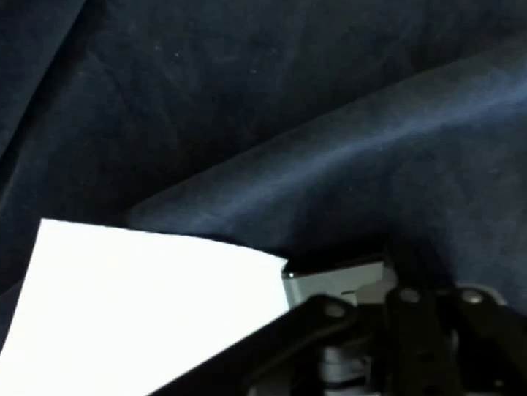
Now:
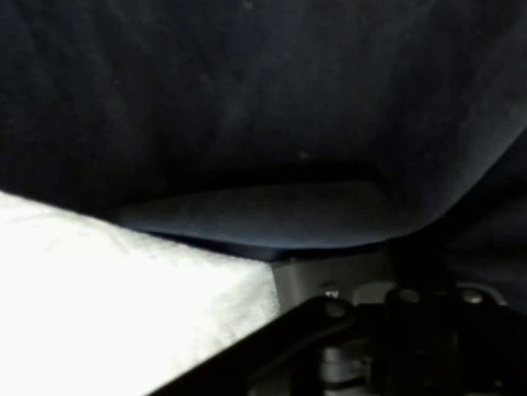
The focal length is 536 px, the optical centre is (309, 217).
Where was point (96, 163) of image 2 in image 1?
[165, 176]
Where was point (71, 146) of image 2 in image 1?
[150, 166]
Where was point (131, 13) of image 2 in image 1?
[182, 83]
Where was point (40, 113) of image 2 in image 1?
[131, 147]
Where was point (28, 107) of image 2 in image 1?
[124, 145]
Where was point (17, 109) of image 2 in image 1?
[118, 146]
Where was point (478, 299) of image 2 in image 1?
on the gripper
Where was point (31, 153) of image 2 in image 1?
[126, 172]
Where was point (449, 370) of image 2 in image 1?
on the gripper
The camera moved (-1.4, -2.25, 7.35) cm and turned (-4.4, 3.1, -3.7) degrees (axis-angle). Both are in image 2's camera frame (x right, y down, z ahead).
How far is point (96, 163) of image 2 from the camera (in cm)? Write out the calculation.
In image 1: (165, 176)
Lens distortion: small
Without the rotation = (165, 176) rotated by (4.4, -3.1, 3.7) degrees = (136, 123)
Disparity in x = 136 − 96 = 40 px
Pixels from centre = 136 − 309 = -173 px
Depth = (focal length × move right − pixels from centre × move ahead) ÷ disparity = (536 × (-1.4) − (-173) × 7.35) ÷ 40 = (-750.4 − (-1271.55)) ÷ 40 = 521.15 ÷ 40 = 13.0 cm
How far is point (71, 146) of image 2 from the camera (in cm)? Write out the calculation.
In image 1: (150, 166)
Lens distortion: small
Without the rotation = (150, 166) rotated by (4.4, -3.1, 3.7) degrees = (121, 111)
Disparity in x = 121 − 71 = 50 px
Pixels from centre = 121 − 309 = -188 px
Depth = (focal length × move right − pixels from centre × move ahead) ÷ disparity = (536 × (-1.4) − (-188) × 7.35) ÷ 50 = (-750.4 − (-1381.8)) ÷ 50 = 631.4 ÷ 50 = 12.6 cm
